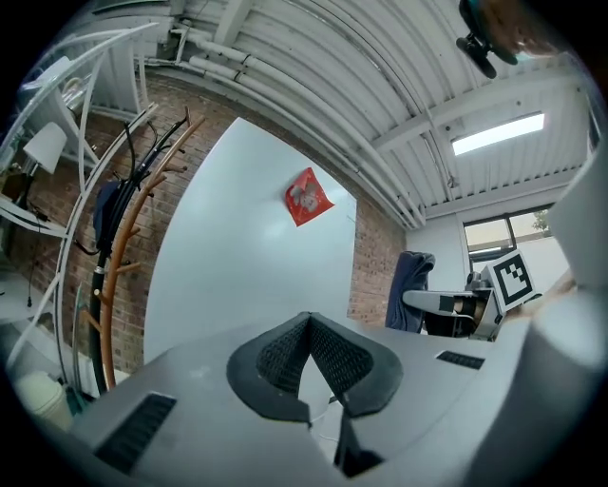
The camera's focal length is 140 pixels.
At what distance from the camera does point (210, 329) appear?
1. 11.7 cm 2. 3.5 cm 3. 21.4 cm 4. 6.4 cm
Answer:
3
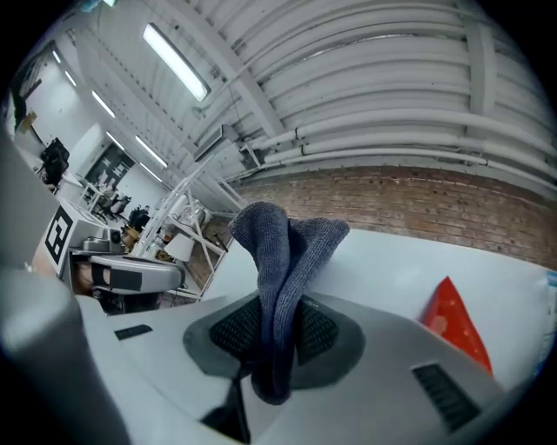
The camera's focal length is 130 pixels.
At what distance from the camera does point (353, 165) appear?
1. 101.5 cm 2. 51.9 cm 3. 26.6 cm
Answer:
1
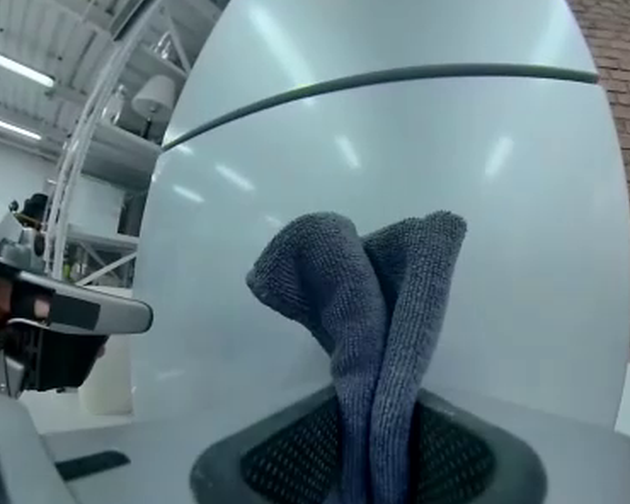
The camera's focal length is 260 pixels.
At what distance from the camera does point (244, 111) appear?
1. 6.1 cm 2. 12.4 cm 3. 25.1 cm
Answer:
3
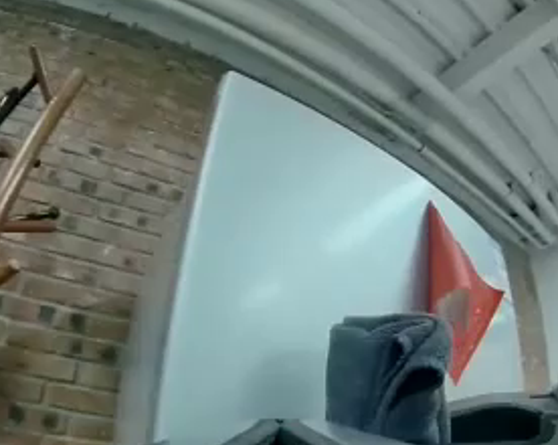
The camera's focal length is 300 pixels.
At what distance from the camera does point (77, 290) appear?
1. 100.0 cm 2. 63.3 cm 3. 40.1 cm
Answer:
2
